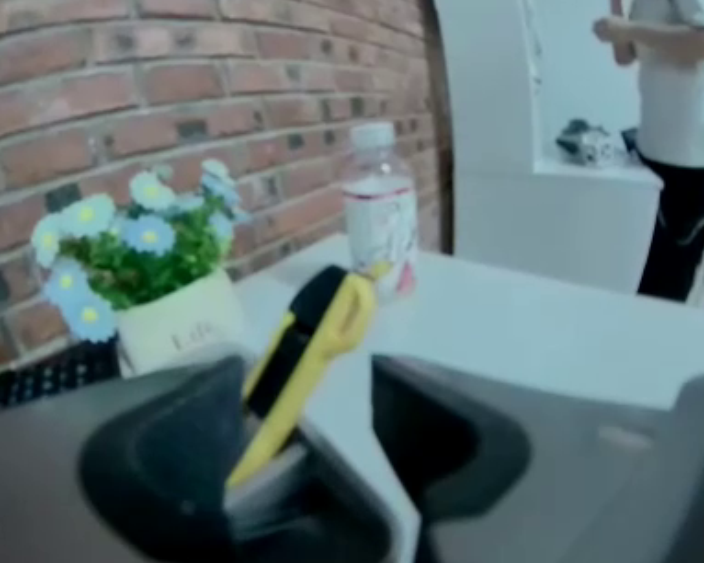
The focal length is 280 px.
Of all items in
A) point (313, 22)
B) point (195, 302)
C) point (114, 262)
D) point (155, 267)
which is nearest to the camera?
point (114, 262)

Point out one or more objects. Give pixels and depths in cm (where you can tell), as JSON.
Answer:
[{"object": "box", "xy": [333, 560]}, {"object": "person", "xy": [677, 100]}, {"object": "knife", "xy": [306, 357], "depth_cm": 11.9}]

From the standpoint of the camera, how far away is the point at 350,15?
41.7 cm

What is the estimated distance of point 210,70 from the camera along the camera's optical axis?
0.268 meters

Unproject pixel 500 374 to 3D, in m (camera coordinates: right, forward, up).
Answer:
(0.114, 0.208, -0.073)

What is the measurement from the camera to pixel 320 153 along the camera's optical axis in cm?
46.4

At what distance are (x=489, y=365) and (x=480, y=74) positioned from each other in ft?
2.631

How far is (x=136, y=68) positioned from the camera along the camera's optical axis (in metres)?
0.200

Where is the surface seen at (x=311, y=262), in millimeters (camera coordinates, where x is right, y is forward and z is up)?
(-60, 410, 28)

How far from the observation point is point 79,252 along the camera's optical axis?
13.6cm

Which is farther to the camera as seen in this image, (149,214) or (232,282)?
(232,282)

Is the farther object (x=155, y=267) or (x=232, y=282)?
(x=232, y=282)

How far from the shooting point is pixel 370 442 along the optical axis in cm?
17.5

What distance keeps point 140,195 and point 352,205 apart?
0.600ft

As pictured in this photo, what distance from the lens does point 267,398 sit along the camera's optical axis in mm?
118

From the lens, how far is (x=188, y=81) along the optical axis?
253 mm

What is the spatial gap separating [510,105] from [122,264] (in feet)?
2.968

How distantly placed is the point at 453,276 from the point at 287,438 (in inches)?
10.59
